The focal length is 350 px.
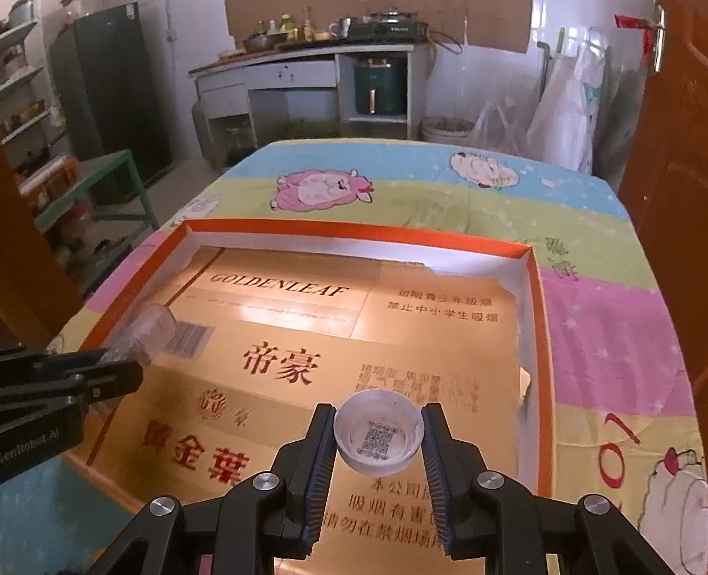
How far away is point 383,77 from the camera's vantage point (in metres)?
1.419

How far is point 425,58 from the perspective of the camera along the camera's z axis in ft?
4.698

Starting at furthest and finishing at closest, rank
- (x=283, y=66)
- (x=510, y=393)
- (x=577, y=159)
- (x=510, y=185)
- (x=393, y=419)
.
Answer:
(x=283, y=66) → (x=577, y=159) → (x=510, y=185) → (x=510, y=393) → (x=393, y=419)

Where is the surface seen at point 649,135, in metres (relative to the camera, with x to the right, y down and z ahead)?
(0.682, -0.390, 0.554)

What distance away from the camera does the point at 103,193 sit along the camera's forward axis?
2.033 metres

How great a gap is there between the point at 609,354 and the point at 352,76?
1653 mm

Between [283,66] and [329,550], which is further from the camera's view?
[283,66]

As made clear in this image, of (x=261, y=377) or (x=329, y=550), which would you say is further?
(x=261, y=377)

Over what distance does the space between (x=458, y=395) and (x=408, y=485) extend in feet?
0.185

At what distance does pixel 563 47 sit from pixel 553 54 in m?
0.078

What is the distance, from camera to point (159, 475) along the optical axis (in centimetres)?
15.9

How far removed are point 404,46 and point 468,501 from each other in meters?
1.546

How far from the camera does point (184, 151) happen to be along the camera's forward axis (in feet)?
8.185

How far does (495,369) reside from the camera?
18.6 cm

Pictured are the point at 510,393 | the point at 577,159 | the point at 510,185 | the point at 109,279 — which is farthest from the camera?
the point at 577,159

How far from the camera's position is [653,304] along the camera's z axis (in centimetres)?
22.0

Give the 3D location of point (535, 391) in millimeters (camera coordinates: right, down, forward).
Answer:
(96, 54, 162)

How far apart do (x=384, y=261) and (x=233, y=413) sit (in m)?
0.155

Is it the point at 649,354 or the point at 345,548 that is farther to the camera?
the point at 649,354

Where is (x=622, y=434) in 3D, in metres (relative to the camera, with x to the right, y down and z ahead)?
(0.158, 0.083, 0.149)

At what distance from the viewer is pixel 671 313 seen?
0.465 metres

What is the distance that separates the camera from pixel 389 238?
0.258 m

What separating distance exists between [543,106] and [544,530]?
1516 millimetres
